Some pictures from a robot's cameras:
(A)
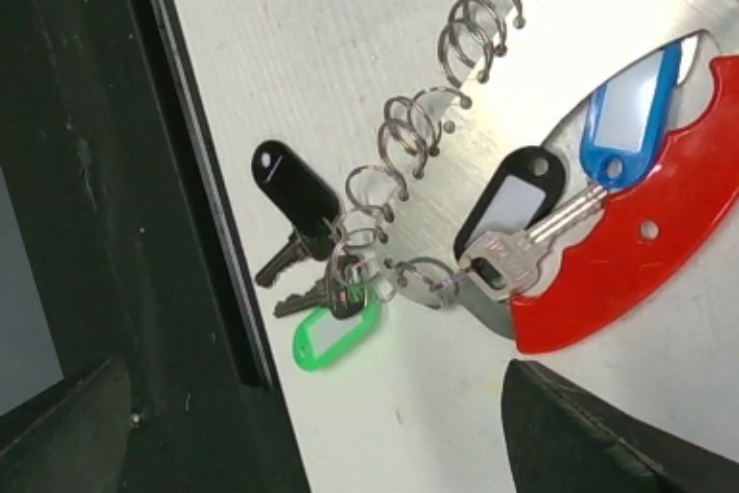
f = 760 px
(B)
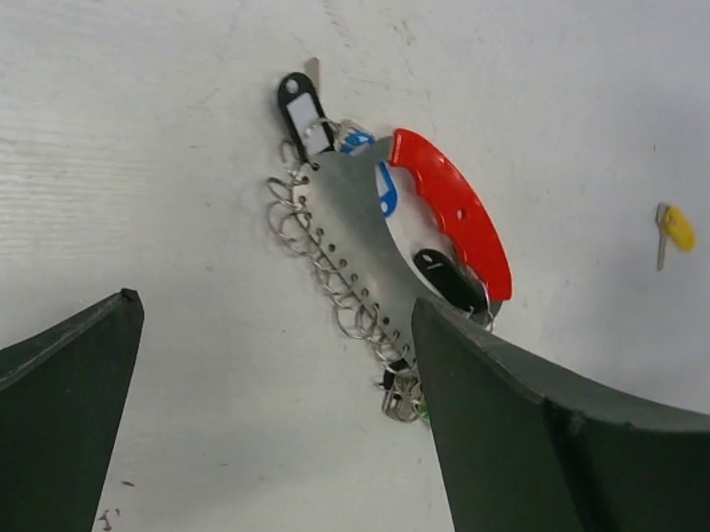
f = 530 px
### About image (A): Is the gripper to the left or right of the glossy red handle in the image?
left

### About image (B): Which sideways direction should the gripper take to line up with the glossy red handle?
right

